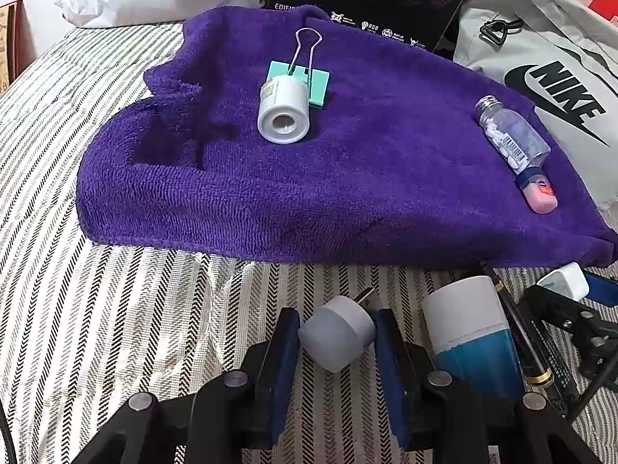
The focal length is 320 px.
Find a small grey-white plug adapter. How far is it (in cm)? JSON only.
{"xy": [338, 334], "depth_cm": 10.5}
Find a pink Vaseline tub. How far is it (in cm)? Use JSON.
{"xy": [541, 194], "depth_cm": 21.5}
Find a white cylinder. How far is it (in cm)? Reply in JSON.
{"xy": [284, 113], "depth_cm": 15.9}
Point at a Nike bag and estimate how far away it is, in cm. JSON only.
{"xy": [574, 95], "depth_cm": 25.7}
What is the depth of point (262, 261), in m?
0.136
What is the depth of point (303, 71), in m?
0.194
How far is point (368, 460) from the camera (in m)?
0.103
